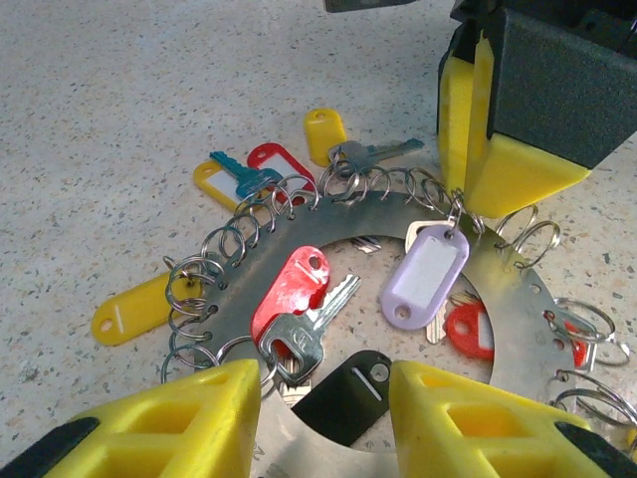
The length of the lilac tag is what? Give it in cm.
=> 4.9 cm.
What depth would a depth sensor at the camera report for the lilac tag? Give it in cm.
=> 15.6 cm.
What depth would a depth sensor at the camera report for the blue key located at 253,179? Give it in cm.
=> 20.2 cm.
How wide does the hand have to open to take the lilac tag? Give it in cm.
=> 2.1 cm.
